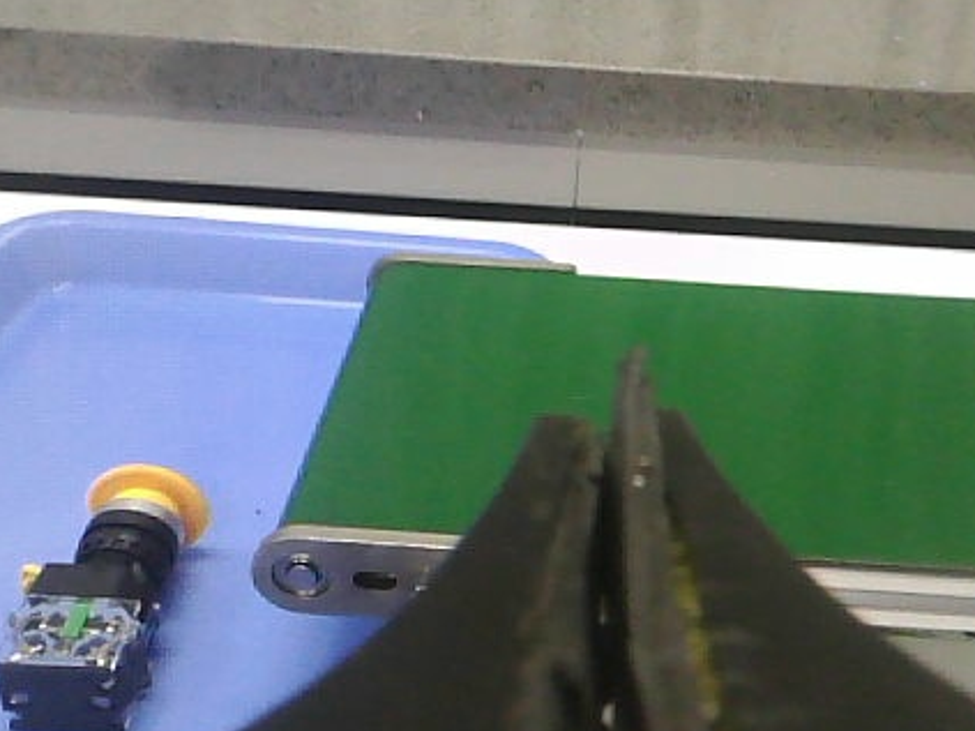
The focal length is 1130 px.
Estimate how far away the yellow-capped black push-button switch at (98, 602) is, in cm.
34.3
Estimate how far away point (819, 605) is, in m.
0.079
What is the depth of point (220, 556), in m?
0.390
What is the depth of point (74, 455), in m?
0.428
